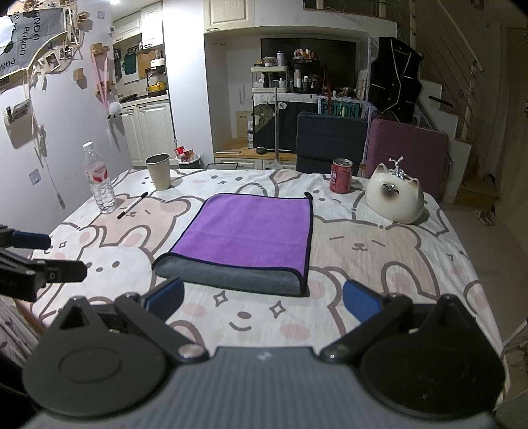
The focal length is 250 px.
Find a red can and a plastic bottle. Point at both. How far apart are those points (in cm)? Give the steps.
Red can: pixel (342, 167), depth ≈ 64.9 cm
Plastic bottle: pixel (99, 182), depth ≈ 58.3 cm
Difference in the image plane ≈ 69.1 cm
Depth difference = 64.9 - 58.3 = 6.6 cm
Straight-line distance = √(difference in the image plane² + depth difference²) = √(69.1² + 6.6²) = 69.4 cm
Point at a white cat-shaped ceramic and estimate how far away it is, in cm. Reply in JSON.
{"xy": [395, 195], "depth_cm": 54.8}
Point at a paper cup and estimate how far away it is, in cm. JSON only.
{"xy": [158, 164], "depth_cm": 68.4}
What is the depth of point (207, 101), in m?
2.069
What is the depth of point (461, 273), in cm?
41.0
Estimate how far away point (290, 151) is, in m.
2.254
